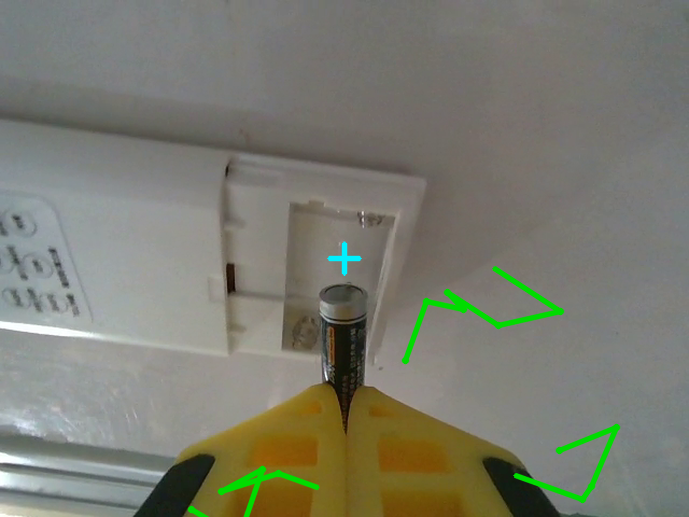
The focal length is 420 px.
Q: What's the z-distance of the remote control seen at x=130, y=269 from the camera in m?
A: Roughly 0.089 m.
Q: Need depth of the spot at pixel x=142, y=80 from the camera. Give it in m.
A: Roughly 0.081 m.
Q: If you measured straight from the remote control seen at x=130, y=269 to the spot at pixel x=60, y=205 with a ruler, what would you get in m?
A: Roughly 0.018 m.
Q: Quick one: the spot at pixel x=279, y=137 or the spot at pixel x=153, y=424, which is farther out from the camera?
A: The spot at pixel x=153, y=424.
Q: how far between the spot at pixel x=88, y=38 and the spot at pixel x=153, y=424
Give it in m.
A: Roughly 0.135 m.
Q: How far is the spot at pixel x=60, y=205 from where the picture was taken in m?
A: Roughly 0.080 m.
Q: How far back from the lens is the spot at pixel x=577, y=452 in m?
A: Roughly 0.154 m.
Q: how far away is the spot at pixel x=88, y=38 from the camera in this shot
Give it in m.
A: Roughly 0.076 m.
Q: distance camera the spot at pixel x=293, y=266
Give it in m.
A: Roughly 0.091 m.
